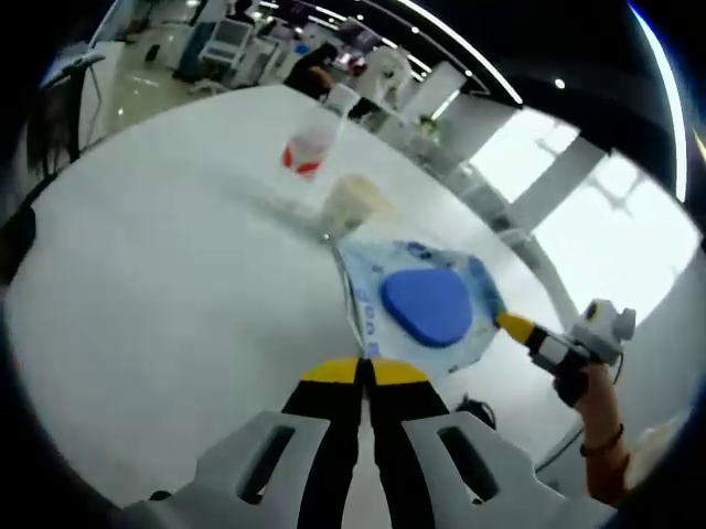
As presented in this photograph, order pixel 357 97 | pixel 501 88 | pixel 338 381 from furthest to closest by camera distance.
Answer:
pixel 501 88 > pixel 357 97 > pixel 338 381

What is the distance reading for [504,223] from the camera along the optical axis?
232.1cm

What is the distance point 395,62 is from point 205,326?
2.717m

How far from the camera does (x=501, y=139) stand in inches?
128.02

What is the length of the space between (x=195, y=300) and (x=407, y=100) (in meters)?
5.555

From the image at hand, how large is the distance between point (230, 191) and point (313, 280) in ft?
0.525

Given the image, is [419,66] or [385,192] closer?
[385,192]

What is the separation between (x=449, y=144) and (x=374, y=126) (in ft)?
8.774

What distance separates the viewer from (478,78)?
3421mm

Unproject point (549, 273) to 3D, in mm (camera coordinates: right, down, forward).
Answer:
(2003, 164, 1912)

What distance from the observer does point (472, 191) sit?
2294 mm

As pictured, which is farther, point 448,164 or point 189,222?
point 448,164

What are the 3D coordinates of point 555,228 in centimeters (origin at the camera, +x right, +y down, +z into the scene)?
(223.8, -34.7, 202.1)

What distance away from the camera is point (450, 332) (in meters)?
0.173

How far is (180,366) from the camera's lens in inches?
4.73

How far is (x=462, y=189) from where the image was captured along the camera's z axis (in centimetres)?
245.5

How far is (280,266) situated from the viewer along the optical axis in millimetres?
240

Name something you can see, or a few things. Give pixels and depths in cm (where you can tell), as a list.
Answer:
- clear plastic pack [425,303]
- red label [306,149]: 23.2 cm
- white table [166,287]: 14.6 cm
